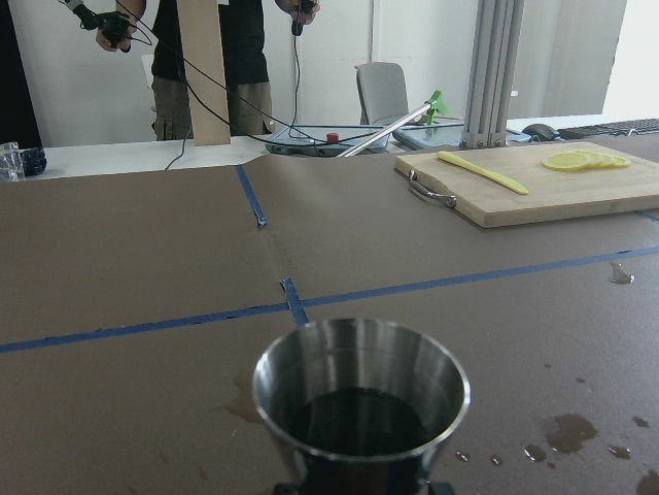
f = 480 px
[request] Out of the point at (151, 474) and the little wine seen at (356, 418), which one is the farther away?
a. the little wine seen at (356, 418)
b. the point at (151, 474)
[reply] b.
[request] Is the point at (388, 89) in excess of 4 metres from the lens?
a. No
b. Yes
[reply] a.
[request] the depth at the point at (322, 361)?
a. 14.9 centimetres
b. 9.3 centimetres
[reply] a.
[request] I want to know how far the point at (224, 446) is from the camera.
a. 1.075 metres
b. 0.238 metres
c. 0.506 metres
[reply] b.
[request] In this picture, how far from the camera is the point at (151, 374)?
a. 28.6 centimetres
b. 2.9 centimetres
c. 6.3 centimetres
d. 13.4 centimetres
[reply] a.
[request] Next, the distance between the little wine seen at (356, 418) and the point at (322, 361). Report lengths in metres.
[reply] 0.021 metres
